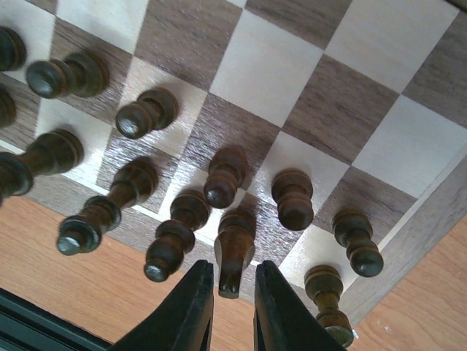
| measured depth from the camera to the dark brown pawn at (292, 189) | 10.3 centimeters |
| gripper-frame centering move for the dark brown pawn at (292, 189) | right: 2.0 centimeters; up: 2.0 centimeters |
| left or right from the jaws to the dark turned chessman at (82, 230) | left |
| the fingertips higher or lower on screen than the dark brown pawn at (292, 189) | lower |
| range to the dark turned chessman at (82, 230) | 8.2 centimeters |
